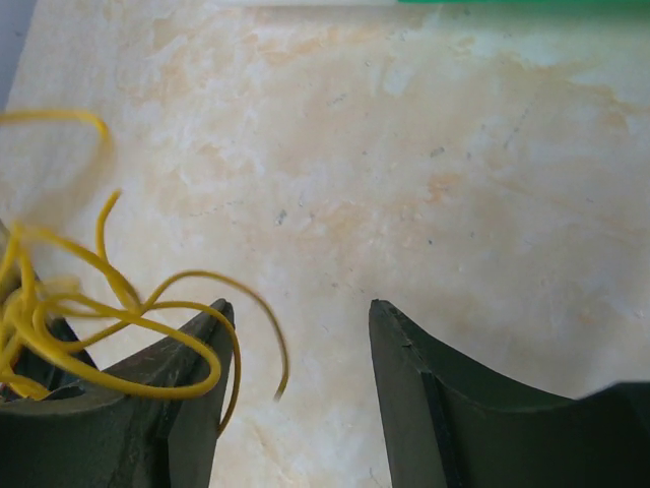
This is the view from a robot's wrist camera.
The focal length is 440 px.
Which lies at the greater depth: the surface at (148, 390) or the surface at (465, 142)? surface at (465, 142)
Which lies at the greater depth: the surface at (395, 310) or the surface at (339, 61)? surface at (339, 61)
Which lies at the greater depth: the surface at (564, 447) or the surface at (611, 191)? surface at (611, 191)
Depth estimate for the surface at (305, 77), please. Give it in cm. 22.8
